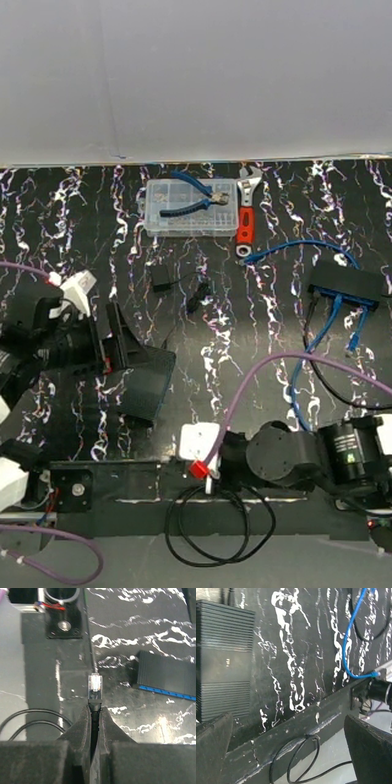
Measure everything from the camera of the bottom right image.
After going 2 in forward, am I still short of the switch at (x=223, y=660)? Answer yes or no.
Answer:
yes
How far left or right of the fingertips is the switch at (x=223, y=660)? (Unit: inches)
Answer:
left by 3.1 in
